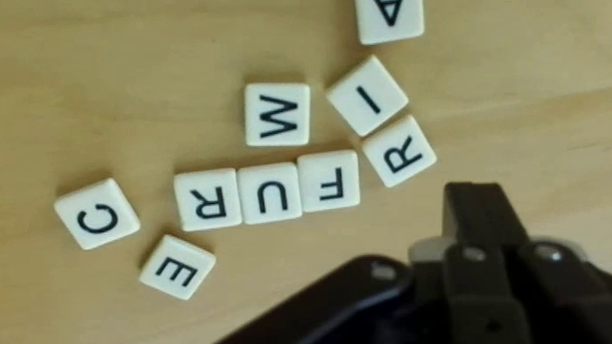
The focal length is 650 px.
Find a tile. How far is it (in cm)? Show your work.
Position in the image: (94, 210)
Opposite edges: (66, 226), (129, 202)
Apparent size = sqrt((129 - 66)**2 + (226 - 202)**2) = 67 px
Physical size ~ 2.0 cm
Depth = focal length * physical size / apparent size = 650 * 2.0 / 67 = 19.4 cm
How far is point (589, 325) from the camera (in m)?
0.10
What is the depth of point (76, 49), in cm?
17.4
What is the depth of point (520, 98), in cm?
20.7
